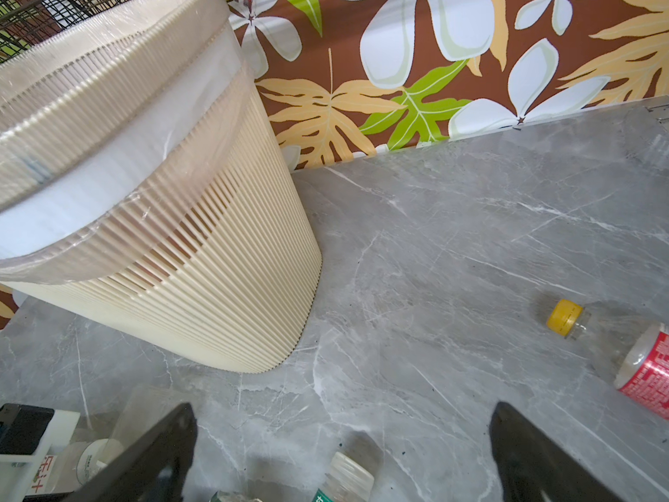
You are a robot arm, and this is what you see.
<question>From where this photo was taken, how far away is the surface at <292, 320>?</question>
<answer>~13.6 inches</answer>
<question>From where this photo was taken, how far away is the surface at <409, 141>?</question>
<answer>~21.3 inches</answer>
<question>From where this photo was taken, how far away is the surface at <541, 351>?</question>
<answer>~11.2 inches</answer>
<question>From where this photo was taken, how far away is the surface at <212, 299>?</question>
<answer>~9.1 inches</answer>
